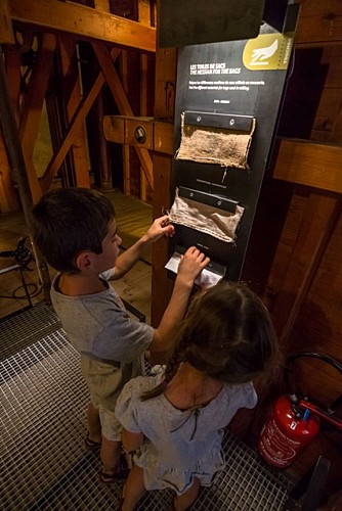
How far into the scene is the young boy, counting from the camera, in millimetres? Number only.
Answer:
979
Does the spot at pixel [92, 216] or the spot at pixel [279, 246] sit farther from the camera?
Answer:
spot at pixel [279, 246]
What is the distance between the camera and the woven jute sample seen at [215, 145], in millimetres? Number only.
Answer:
992
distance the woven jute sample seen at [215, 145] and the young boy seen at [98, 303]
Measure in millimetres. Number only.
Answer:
614
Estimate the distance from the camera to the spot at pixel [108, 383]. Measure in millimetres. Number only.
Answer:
1123
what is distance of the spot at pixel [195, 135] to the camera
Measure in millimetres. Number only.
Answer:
1033
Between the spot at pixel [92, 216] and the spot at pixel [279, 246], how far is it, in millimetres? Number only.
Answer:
655
